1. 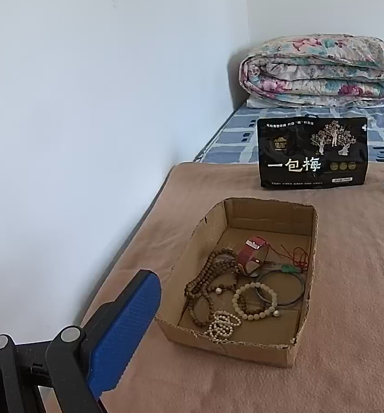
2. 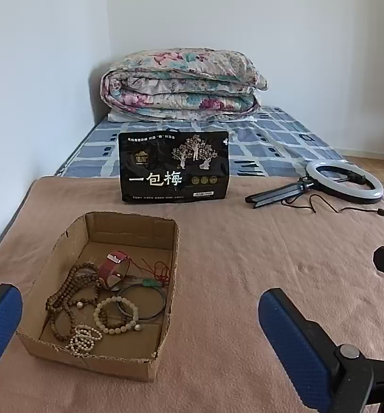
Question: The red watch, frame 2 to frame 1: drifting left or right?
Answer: right

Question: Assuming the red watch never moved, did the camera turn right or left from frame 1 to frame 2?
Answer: right

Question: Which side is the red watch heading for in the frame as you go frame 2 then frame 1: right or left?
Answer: right

